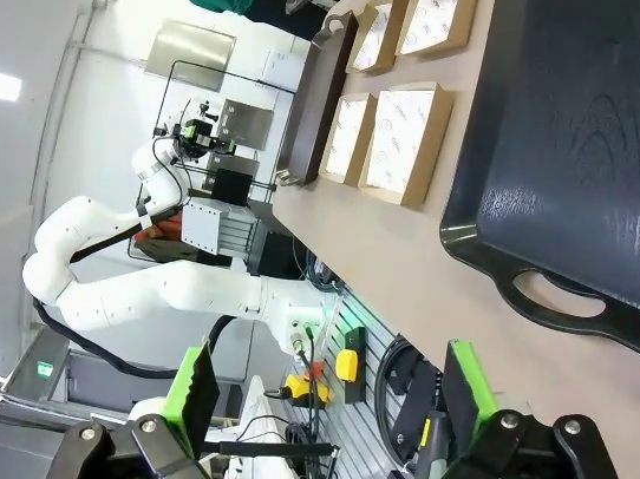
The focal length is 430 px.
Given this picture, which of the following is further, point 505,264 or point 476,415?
point 505,264

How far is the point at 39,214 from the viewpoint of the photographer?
3.48m

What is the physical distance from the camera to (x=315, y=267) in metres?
1.08

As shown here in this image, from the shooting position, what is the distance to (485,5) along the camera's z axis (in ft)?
1.36

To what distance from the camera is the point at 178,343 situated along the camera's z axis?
425.0 centimetres

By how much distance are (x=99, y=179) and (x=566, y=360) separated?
4.23 meters

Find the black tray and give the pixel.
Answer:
[601,118]

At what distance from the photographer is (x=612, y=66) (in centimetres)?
24.8

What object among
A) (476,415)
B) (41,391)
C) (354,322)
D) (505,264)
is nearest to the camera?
(476,415)

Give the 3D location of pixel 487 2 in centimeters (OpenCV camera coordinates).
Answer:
(19.2, -27.1, 41.3)

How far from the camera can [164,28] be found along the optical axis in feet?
11.85

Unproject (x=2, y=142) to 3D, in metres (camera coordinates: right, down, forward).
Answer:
(-2.279, -0.692, 2.419)

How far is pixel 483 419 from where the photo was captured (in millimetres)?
103

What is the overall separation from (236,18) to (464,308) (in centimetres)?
419.2

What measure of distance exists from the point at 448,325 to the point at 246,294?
25.51 inches

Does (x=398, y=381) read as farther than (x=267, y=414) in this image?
No

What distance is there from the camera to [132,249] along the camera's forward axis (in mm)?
4055

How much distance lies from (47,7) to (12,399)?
10.398 feet
